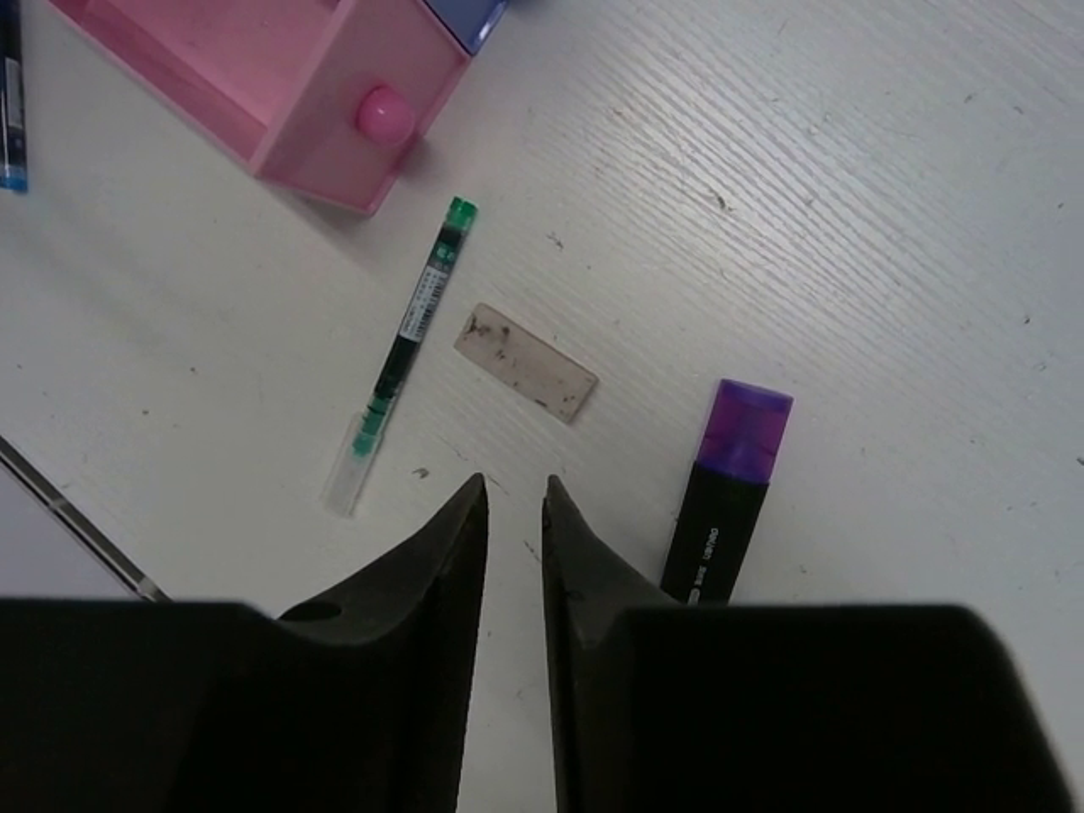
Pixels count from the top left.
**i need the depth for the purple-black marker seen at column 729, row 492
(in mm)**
Somewhere near 236 millimetres.

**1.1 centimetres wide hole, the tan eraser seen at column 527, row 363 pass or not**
Nope

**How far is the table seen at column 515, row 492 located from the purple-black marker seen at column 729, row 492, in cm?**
~8 centimetres

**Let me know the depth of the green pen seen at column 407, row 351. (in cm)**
Roughly 27 centimetres from the viewpoint.

